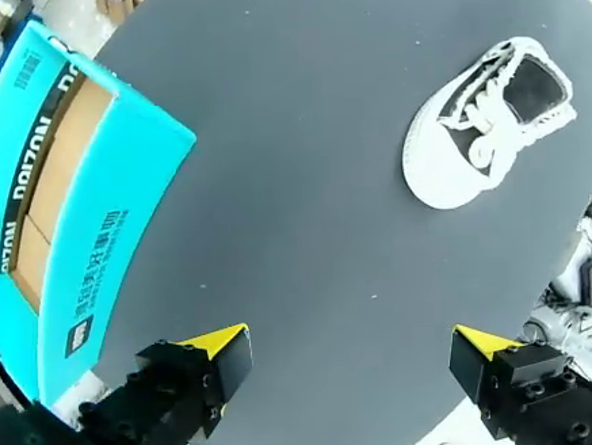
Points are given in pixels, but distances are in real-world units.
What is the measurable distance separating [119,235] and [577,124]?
2.010 ft

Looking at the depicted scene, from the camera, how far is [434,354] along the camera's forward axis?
0.296 metres

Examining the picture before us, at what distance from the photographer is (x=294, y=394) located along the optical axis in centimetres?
30.5

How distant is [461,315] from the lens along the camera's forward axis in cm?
29.0

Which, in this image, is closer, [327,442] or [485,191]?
[485,191]

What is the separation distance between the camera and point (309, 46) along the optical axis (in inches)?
10.43

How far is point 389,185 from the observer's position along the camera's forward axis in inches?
10.89

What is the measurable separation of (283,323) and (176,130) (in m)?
0.219

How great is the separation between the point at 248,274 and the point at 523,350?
0.837ft

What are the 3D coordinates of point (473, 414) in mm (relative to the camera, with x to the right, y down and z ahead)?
(965, 1134, 1144)

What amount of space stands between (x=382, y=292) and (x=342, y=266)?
5.4cm

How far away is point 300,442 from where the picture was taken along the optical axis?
315 mm

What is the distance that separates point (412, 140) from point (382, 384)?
287mm

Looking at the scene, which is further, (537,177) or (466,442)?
(466,442)

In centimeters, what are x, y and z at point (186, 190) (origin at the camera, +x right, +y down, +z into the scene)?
(-11.5, -3.3, 28.3)

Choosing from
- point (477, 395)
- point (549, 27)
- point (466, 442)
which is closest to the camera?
point (477, 395)

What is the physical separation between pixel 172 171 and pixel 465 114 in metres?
0.286

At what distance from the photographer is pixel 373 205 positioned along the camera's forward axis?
0.279 metres

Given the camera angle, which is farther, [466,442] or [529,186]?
[466,442]

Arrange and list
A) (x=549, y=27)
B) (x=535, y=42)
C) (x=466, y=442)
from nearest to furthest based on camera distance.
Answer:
(x=535, y=42), (x=549, y=27), (x=466, y=442)

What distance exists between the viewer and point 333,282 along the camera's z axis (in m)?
0.288

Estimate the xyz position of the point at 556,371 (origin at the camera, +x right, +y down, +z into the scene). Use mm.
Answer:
(80, 49, 53)

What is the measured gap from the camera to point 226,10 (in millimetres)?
262
